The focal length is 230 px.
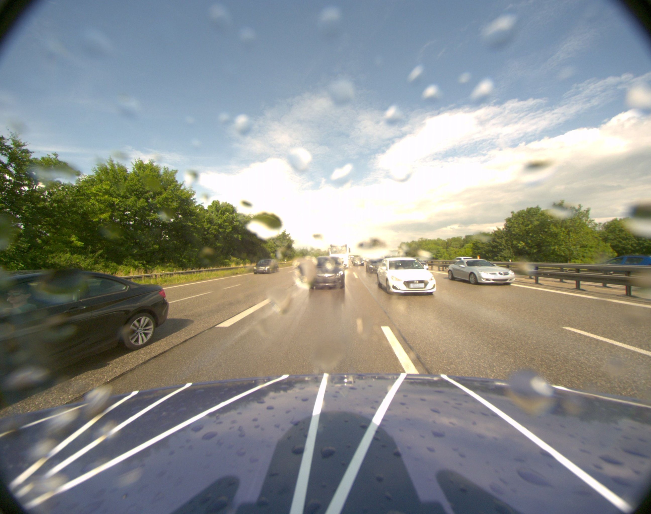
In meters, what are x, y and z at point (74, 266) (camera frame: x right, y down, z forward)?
(-13.78, 0.38, 12.49)

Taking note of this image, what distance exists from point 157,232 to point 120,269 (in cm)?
503

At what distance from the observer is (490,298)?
27.8ft

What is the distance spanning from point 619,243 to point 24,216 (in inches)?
3951

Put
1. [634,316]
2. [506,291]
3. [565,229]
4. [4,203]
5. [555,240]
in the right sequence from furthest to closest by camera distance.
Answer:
[565,229] → [555,240] → [4,203] → [506,291] → [634,316]

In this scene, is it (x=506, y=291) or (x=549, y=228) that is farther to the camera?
(x=549, y=228)

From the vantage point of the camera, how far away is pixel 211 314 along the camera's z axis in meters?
6.97

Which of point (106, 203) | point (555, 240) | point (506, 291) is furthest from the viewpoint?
point (555, 240)

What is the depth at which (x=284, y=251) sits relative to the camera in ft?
189

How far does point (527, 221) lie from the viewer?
4544 centimetres

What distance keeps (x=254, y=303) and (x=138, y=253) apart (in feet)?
49.8

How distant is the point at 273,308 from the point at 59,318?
5.03 meters

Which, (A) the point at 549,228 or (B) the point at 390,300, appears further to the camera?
(A) the point at 549,228

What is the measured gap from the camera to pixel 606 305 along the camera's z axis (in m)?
6.91

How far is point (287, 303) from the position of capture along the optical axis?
8.50m

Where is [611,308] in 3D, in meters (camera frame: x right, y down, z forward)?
(8.17, 1.40, 6.55)

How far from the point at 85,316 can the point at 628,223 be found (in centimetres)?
10001

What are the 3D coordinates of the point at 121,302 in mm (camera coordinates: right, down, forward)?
(-3402, 713, 3784)

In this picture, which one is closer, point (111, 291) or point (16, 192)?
point (111, 291)

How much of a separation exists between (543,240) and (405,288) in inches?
1897

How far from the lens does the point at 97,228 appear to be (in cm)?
1524

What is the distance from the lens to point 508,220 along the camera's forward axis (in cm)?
5025

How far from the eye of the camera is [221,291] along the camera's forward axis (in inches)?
472
